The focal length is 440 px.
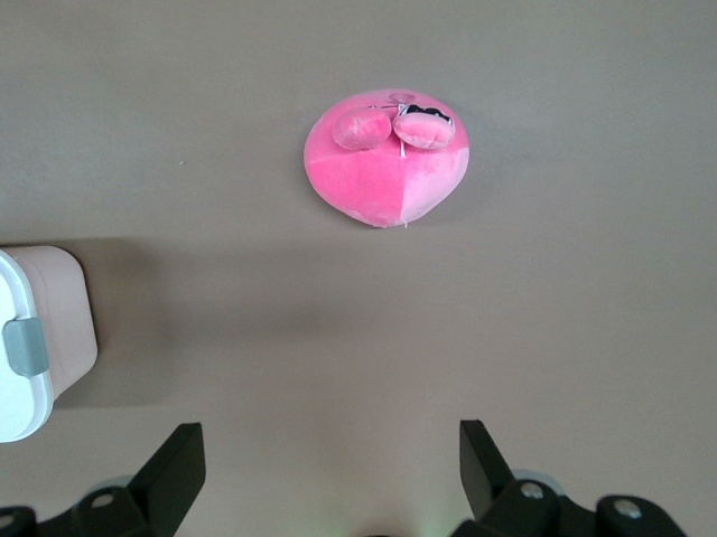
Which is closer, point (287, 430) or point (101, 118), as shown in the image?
point (101, 118)

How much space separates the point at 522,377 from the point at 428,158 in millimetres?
370

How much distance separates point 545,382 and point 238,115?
566mm

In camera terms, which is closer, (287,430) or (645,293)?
(645,293)

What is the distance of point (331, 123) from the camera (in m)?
0.456

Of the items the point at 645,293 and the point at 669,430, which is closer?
the point at 645,293

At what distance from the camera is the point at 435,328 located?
0.616m

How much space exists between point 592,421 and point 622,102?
446 mm

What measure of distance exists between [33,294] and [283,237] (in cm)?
29.9

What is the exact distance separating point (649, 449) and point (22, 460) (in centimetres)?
97.6

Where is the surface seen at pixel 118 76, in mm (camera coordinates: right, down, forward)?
(-318, -254, 562)

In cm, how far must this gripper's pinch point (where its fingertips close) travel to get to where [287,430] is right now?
53.9

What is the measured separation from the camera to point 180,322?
63.0 centimetres

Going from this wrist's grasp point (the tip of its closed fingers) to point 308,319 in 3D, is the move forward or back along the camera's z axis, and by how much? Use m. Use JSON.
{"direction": "forward", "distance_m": 0.457}

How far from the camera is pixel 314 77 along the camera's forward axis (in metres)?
0.553

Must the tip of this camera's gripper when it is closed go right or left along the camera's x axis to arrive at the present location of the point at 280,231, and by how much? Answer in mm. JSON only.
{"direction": "left", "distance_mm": 100}

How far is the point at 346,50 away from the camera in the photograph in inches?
21.42

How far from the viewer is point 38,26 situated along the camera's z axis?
553 mm

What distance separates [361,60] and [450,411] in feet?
1.647

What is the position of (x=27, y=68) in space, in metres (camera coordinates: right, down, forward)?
(-0.438, -0.265, 0.565)

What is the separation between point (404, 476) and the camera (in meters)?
0.669

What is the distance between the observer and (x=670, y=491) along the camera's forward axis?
654mm

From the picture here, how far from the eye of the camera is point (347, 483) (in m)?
0.676

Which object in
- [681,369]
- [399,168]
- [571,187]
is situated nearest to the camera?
[399,168]

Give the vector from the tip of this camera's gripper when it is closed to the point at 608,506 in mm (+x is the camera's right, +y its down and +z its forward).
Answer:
(67, -6, -67)

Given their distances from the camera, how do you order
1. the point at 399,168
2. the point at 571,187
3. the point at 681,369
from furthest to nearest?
the point at 681,369 → the point at 571,187 → the point at 399,168

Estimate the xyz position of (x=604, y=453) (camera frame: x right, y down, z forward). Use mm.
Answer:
(366, 276, 646)
